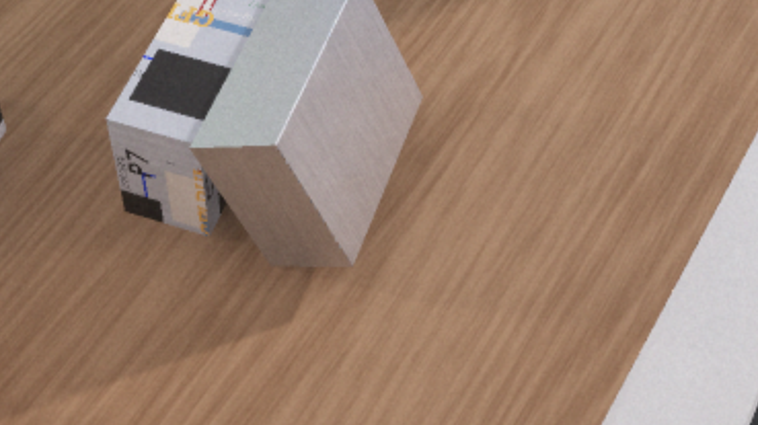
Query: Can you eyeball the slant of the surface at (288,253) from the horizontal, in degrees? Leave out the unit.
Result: 90
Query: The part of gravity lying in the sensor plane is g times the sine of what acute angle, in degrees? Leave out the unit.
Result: 36
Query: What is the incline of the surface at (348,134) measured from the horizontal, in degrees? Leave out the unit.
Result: 65
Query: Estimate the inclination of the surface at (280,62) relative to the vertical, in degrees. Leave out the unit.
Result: 65
